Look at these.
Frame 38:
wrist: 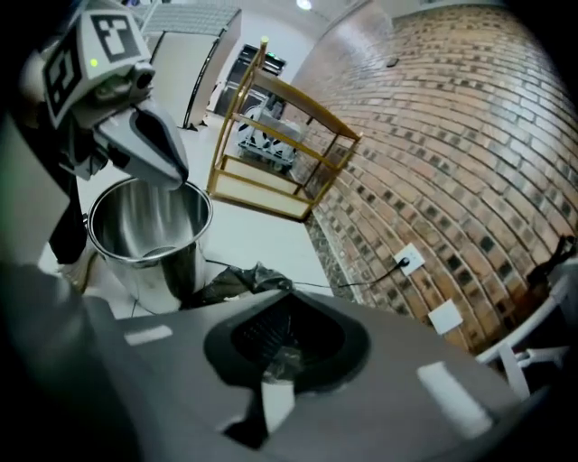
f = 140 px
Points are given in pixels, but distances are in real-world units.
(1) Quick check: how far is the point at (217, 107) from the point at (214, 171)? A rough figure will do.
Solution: 4.9m
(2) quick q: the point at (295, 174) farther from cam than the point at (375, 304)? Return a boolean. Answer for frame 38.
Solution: true
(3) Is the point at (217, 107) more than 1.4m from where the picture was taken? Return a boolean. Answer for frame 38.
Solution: true
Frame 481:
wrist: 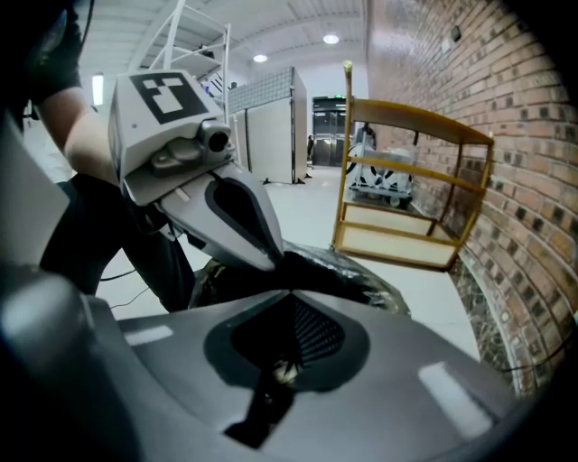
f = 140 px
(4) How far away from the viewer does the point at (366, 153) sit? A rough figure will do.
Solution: About 1.1m.
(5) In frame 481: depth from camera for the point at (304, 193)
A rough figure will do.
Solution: Depth: 1.7m.
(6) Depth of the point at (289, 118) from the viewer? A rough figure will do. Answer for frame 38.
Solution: I'd estimate 2.2m.
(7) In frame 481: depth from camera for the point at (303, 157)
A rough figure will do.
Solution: That's 2.2m.
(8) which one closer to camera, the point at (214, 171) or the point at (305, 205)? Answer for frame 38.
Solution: The point at (214, 171), it seems.
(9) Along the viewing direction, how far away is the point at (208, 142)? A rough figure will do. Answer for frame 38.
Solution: It's roughly 1.4m from the lens.
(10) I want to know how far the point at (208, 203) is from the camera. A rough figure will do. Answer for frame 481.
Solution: I'd say 0.1m.
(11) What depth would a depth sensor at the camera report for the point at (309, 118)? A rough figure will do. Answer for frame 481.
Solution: Somewhere near 4.3m.
